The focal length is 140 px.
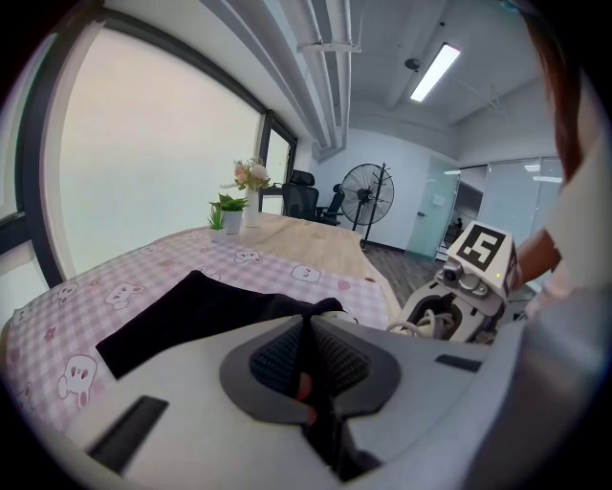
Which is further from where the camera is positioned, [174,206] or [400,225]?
[400,225]

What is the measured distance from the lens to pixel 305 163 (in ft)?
7.184

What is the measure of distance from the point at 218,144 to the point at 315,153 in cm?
212.2

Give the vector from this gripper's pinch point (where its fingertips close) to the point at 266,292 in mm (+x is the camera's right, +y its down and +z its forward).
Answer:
(-91, 47, 179)

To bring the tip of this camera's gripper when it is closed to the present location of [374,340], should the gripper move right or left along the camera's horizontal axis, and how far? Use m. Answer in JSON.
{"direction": "right", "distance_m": 0.029}

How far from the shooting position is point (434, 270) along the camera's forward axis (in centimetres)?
246.5

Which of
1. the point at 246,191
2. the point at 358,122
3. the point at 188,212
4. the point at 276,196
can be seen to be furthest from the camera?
the point at 358,122

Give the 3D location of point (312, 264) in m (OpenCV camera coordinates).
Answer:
(0.020, 0.062, 0.440)

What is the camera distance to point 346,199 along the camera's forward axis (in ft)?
9.192

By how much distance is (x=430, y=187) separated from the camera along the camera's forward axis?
2546 millimetres

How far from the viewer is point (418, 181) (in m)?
2.595

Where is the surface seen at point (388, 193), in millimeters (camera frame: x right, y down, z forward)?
(1769, -1085, 2743)

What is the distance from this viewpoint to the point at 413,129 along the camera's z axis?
7.532 feet

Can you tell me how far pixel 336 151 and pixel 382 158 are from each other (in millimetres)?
1020

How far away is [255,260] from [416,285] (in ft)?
7.855

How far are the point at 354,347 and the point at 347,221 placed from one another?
10.402ft

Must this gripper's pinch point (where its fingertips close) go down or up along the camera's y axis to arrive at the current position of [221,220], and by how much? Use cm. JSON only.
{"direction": "up", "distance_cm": 14.1}

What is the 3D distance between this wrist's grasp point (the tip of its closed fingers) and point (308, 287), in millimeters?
225

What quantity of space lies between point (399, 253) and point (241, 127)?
3.730 m

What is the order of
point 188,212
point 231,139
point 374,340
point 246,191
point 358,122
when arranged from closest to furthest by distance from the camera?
point 374,340, point 246,191, point 188,212, point 231,139, point 358,122

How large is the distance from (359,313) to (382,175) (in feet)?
9.529

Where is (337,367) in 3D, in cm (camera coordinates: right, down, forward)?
(1.9, 7.6, 7.3)

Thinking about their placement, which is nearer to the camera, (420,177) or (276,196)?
(276,196)

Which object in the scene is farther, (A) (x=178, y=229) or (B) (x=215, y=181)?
(B) (x=215, y=181)

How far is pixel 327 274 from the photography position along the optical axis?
15.72 inches

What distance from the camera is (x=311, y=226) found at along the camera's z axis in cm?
90.3

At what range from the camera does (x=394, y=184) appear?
2744mm
